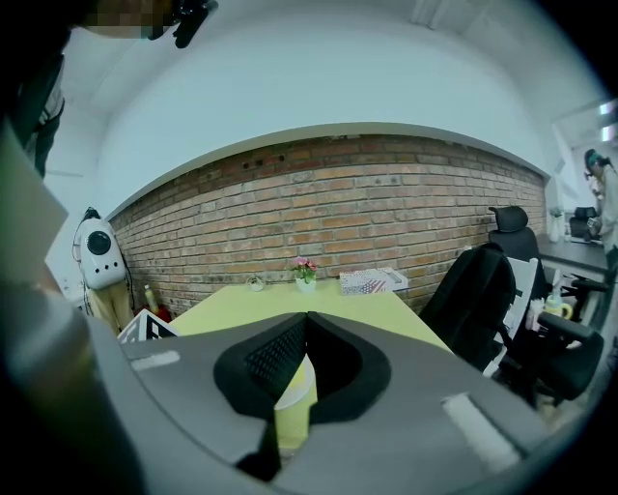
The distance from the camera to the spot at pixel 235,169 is 67.9 centimetres.
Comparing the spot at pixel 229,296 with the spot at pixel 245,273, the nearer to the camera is the spot at pixel 229,296.
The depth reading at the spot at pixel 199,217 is 72.7 centimetres.
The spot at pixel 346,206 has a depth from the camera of 65.7 centimetres.
